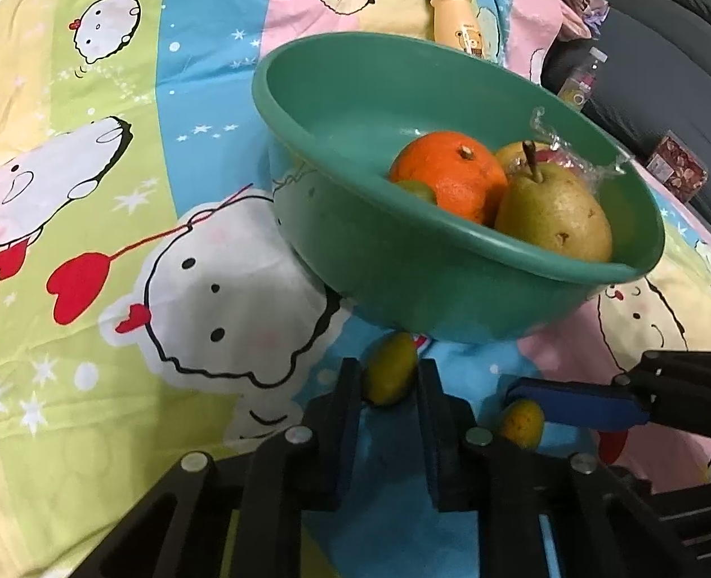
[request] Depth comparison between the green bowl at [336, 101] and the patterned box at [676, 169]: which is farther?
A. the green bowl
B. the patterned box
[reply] B
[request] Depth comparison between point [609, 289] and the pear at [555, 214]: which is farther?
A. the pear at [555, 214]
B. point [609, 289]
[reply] B
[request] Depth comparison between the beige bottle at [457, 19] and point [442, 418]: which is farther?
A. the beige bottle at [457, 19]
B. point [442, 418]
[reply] A
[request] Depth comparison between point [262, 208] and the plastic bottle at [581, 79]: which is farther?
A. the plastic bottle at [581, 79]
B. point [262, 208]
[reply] A
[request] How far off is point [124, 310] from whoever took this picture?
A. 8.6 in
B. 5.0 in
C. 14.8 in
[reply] B
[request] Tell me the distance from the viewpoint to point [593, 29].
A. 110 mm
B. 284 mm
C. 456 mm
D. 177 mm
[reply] C
